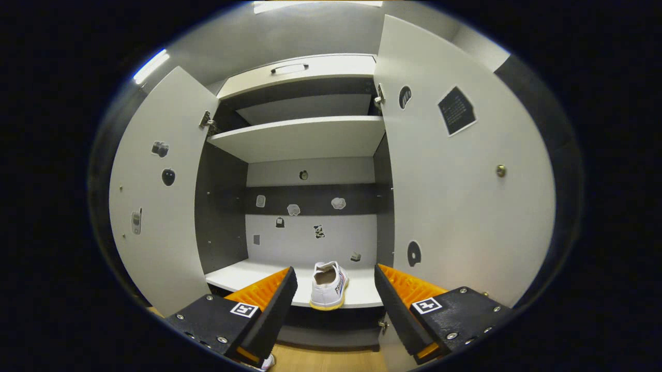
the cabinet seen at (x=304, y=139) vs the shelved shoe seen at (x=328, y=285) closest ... the shelved shoe
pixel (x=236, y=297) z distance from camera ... 7.6 centimeters
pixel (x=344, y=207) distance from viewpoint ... 55.9 centimeters
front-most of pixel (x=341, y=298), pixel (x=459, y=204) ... pixel (x=459, y=204)
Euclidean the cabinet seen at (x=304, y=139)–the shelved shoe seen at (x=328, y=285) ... 39.7 centimeters
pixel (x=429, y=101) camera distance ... 12.8 centimeters
